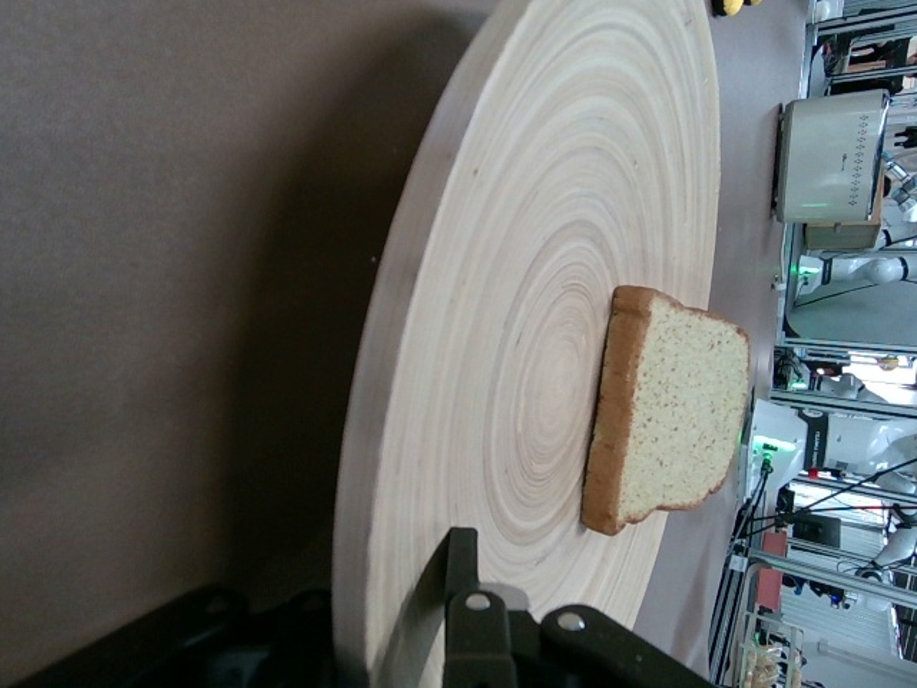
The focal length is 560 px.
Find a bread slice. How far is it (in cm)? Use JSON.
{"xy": [674, 393], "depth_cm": 27.8}
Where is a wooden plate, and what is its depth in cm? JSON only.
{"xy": [565, 179], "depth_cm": 19.8}
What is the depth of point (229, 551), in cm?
11.7
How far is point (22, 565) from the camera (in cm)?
8.6
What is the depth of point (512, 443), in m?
0.20
